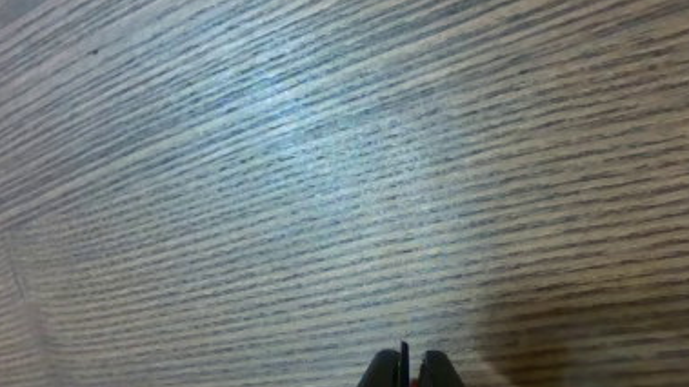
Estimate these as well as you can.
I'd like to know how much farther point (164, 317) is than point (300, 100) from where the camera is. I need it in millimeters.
Point (164, 317) is farther by 32mm.
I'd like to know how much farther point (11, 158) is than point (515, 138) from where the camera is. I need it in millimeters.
Point (11, 158) is farther by 67mm.
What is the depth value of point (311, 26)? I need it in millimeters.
The depth is 114mm.
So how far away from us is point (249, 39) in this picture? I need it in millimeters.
It's roughly 122mm from the lens.
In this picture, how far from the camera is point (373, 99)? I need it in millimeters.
Point (373, 99) sits about 111mm away.
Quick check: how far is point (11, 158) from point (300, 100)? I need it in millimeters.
They're about 92mm apart.
